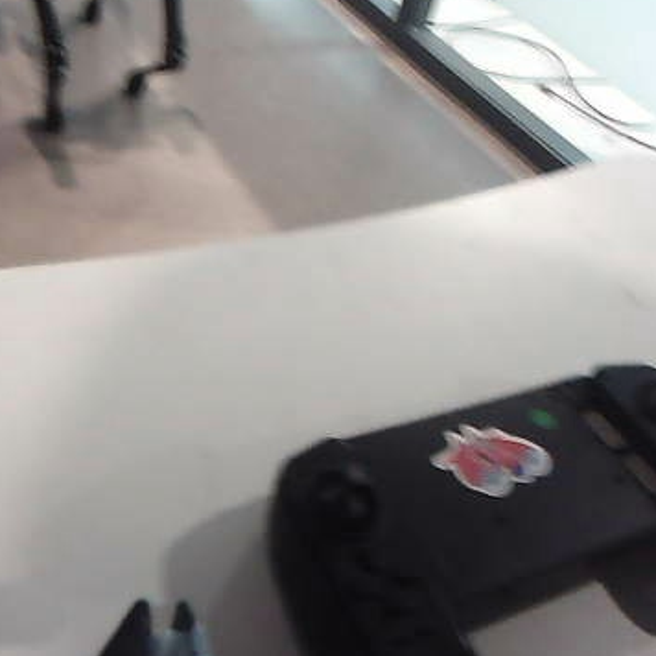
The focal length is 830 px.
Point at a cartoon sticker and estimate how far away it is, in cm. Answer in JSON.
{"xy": [491, 461], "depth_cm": 35.5}
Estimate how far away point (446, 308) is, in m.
0.47
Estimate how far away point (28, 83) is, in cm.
189.7
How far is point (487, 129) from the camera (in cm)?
206.3
